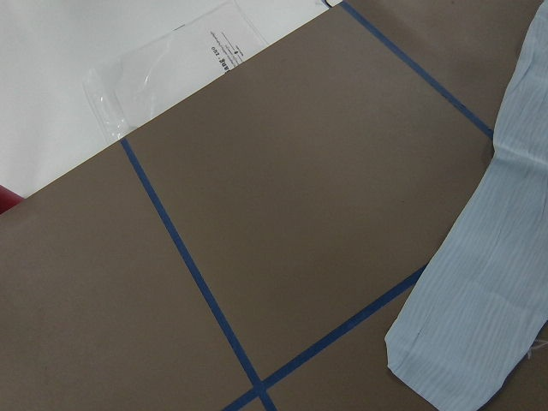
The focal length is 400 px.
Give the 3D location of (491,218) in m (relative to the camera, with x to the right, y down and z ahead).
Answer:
(0.250, 0.013, 0.458)

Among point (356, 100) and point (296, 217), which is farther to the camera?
point (356, 100)

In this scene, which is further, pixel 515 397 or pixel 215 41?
pixel 215 41

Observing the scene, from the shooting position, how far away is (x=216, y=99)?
59.4 centimetres

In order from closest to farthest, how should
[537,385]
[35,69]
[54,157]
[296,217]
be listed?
1. [537,385]
2. [296,217]
3. [54,157]
4. [35,69]

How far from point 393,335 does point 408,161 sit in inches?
8.43

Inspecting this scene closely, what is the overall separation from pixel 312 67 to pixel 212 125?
0.170 metres

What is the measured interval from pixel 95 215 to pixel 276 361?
12.40 inches

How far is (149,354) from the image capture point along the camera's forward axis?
1.516ft

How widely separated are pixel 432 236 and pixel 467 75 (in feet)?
0.781

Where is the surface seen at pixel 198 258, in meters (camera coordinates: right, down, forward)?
(-0.095, 0.063, 0.499)

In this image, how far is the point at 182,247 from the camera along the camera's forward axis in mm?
509

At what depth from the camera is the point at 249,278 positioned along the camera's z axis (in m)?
0.478

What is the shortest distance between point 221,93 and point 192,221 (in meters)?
0.205

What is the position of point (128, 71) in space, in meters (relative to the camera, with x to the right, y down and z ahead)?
(-0.289, -0.271, 0.790)

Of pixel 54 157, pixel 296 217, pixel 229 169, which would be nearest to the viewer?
pixel 296 217

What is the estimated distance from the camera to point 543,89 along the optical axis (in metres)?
0.509

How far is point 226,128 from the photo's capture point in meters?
0.570

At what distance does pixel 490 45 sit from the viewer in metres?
0.550

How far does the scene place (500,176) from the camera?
475 millimetres

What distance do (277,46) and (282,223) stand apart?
0.293 m

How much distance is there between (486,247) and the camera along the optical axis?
1.459ft

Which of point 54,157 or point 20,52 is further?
point 20,52
